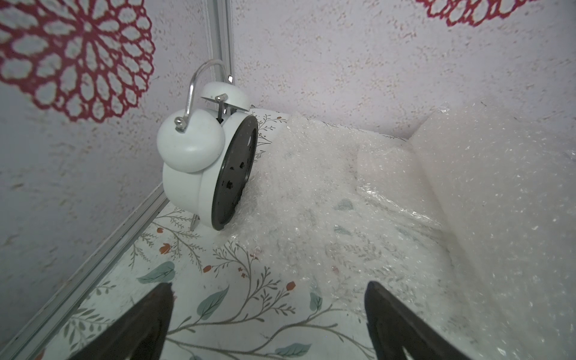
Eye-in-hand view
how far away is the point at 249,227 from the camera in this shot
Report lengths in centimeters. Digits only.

23.2

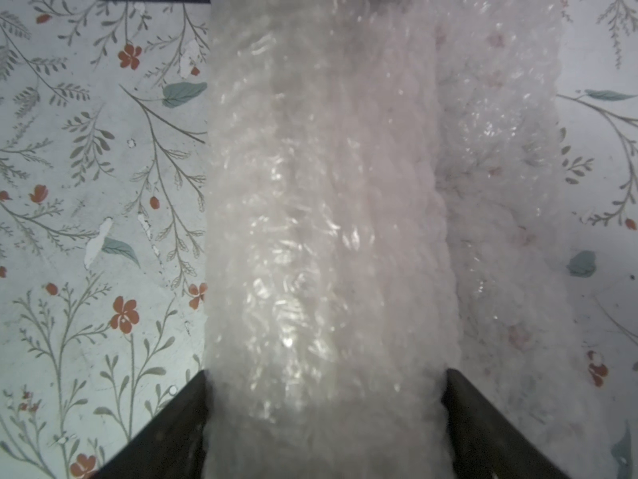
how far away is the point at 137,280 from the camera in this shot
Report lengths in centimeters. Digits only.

16.7

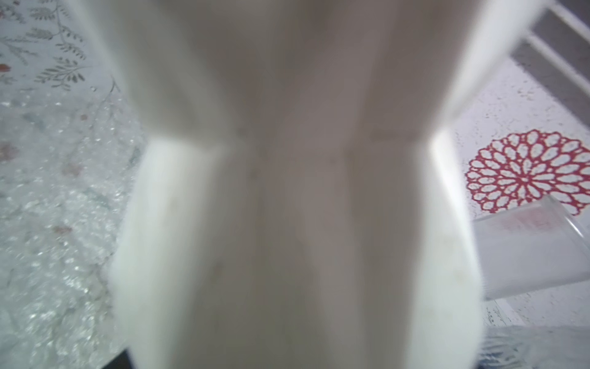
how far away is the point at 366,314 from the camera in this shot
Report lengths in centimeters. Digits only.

6.8

